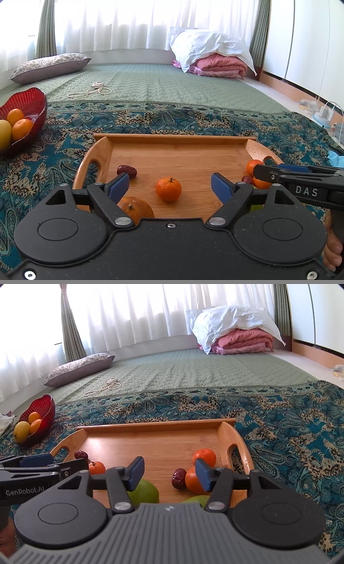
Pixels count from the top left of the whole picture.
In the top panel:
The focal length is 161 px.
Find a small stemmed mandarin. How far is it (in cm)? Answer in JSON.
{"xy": [168, 189], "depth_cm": 20.8}
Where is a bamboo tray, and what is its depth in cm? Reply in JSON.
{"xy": [178, 137], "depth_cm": 33.5}
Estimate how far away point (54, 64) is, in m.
0.848
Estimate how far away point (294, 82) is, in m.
1.005
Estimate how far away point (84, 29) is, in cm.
113.3
